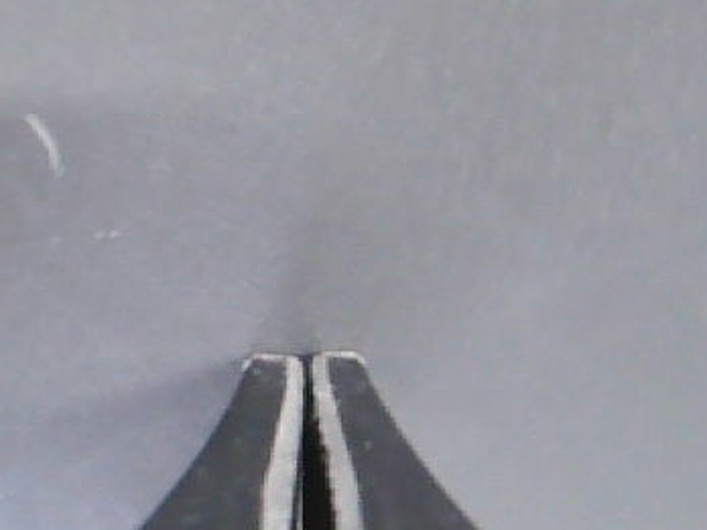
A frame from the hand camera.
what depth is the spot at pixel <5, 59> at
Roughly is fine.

10 cm

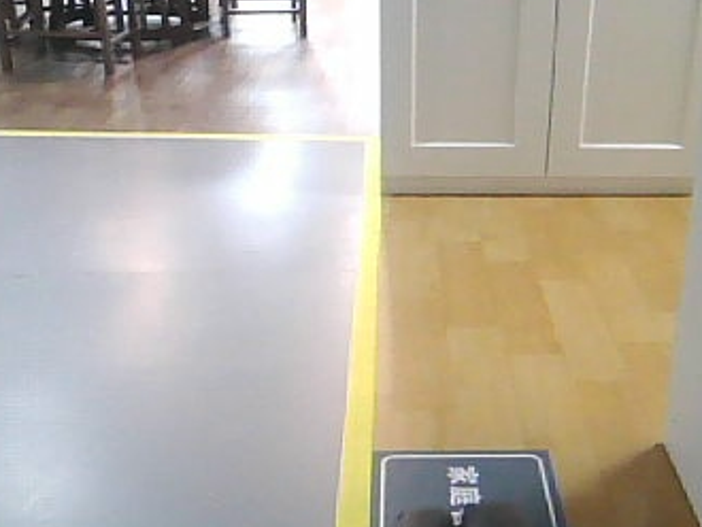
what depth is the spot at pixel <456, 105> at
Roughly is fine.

318 cm

